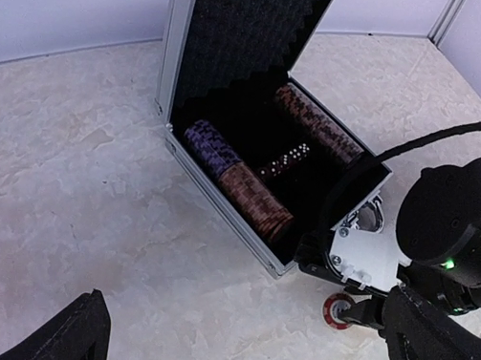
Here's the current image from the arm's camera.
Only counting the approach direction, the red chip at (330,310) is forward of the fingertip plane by 14 centimetres.
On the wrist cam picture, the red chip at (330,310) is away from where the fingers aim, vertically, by 20 centimetres down.
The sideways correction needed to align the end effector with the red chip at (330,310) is 9 centimetres right.
